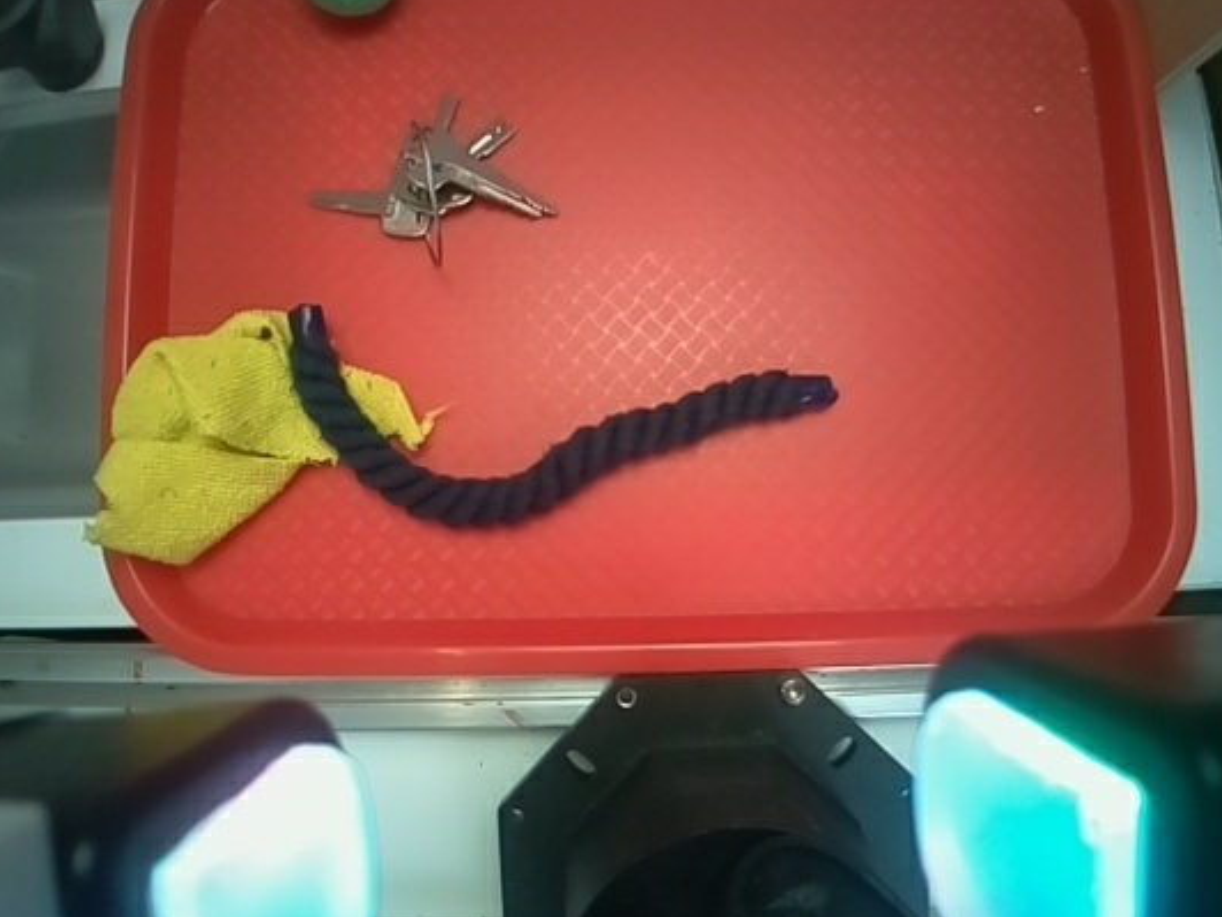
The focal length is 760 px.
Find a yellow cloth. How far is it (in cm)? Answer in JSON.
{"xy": [212, 428], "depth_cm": 26.0}
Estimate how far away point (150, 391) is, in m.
0.260
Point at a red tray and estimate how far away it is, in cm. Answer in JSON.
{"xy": [844, 148], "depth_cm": 29.9}
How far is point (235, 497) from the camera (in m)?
0.270
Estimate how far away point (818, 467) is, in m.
0.291
